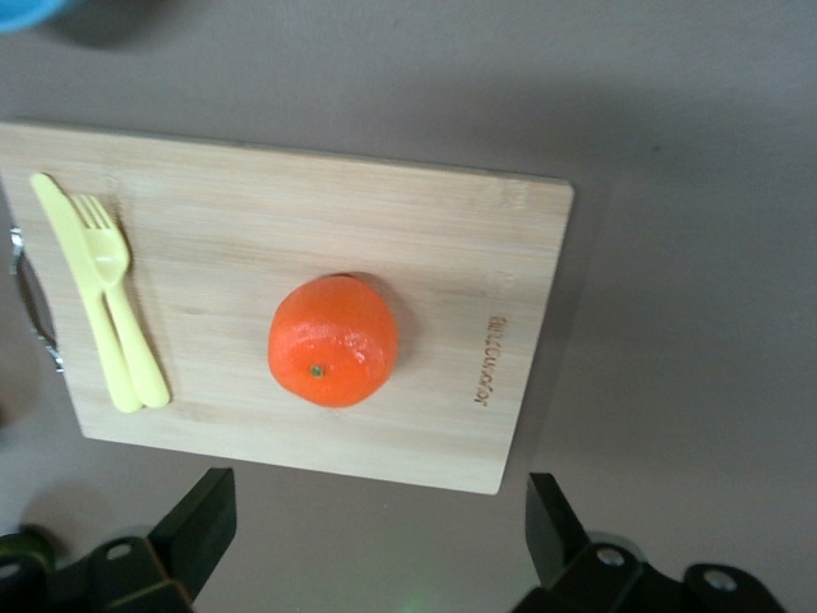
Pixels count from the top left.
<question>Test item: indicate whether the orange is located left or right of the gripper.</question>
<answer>Left, as far as I can tell.</answer>
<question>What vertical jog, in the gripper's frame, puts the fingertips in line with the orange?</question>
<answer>You need 0.044 meters up.</answer>
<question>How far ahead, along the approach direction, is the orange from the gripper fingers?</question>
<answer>Approx. 0.099 meters.</answer>
